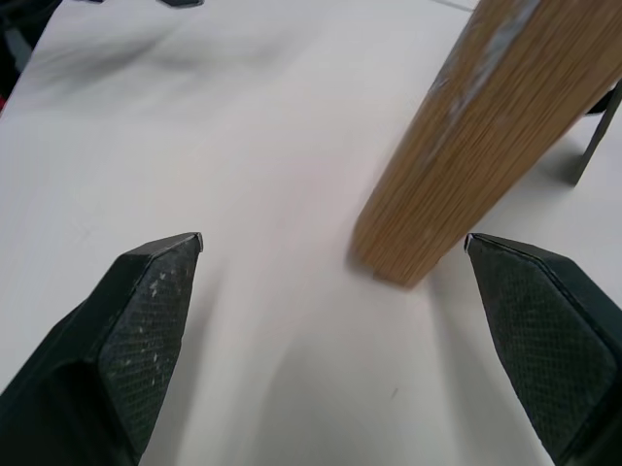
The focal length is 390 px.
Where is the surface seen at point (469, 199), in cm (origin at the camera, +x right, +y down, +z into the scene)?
(4.5, -0.9, 10.5)

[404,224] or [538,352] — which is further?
[404,224]

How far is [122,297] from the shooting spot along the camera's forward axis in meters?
0.062

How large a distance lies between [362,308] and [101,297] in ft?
0.284

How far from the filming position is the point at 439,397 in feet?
0.362

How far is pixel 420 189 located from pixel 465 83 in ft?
0.096

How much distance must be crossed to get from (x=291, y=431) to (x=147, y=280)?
6.5 cm

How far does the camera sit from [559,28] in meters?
0.076

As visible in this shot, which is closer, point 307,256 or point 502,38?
point 502,38

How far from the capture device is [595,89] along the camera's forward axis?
8.1 centimetres

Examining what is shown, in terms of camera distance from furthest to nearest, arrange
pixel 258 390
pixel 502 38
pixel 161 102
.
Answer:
pixel 161 102 > pixel 258 390 > pixel 502 38

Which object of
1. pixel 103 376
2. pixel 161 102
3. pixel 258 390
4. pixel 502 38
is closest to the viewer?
pixel 103 376

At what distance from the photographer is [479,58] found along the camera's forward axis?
0.086m

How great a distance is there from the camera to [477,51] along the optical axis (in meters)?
0.087

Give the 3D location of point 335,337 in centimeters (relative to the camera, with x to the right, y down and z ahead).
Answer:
(1.0, 3.4, 12.4)

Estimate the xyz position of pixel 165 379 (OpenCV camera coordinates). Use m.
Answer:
(-0.028, 0.030, 0.077)

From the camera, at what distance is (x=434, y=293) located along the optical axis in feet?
0.444

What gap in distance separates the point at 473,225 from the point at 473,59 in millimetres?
45

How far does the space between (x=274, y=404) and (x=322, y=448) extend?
0.018 meters

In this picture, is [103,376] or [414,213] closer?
[103,376]

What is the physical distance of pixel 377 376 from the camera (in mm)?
117

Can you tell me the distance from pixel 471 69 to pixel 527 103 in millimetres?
15

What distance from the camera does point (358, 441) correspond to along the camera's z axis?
10.4 centimetres
